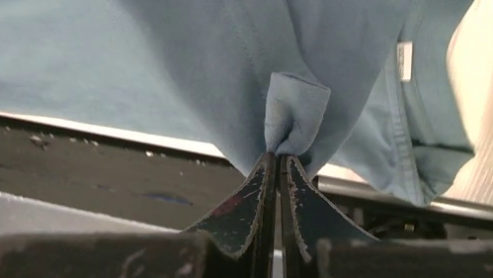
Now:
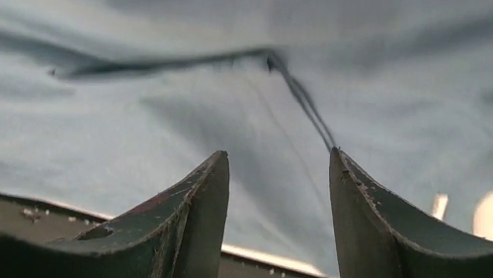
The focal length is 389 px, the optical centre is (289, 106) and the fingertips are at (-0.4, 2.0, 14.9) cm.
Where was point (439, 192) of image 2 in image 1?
[402, 38]
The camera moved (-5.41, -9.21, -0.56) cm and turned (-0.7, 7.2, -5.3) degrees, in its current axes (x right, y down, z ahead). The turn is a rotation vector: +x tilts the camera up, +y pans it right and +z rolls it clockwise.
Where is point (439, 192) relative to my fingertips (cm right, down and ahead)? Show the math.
In image 1: (402, 38)
Lens distortion: small
Without the rotation = (402, 38) rotated by (0.7, -7.2, 5.3) degrees = (357, 43)
Parallax in y = 43 − 192 = -149 px
Pixels from centre = 43 − 106 = -63 px
Depth = (focal length × move down − pixels from centre × move ahead) ÷ parallax = (389 × (-9.21) − (-63) × (-0.56)) ÷ (-149) = (-3582.69 − 35.28) ÷ (-149) = -3617.97 ÷ (-149) = 24.3 cm
Right of the camera = (x − centre x) × depth ÷ focal length = (439 − 289) × 24.3 ÷ 389 = 9.4 cm
Down from the camera = (y − centre y) × depth ÷ focal length = (192 − 106) × 24.3 ÷ 389 = 5.4 cm
Offset = (right, down, depth) − fingertips = (9.4, 5.4, 24.3) − (-0.4, 2.0, 14.9) = (9.8, 3.4, 9.4) cm
Between the fingers? no
